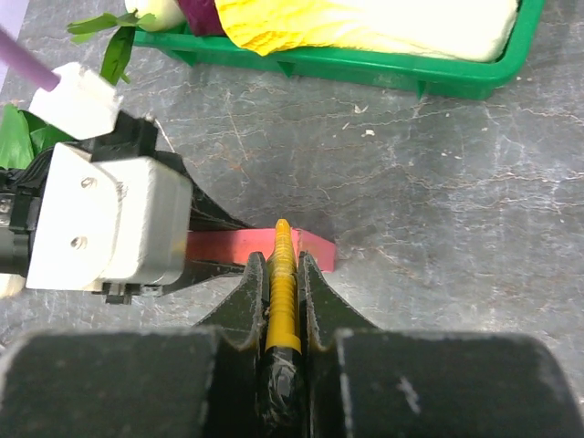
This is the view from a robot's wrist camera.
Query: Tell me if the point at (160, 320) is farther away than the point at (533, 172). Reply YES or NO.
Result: YES.
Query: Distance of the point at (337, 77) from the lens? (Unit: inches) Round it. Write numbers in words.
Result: Thirteen inches.
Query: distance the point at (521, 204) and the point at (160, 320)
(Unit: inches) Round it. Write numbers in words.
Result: Fourteen inches.
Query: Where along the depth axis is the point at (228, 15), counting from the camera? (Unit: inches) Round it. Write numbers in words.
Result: Ten inches.
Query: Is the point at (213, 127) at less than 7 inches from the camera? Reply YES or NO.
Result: NO.
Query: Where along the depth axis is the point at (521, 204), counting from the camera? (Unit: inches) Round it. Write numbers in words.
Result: Ten inches.
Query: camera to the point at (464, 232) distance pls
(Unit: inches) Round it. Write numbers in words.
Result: Eleven inches.
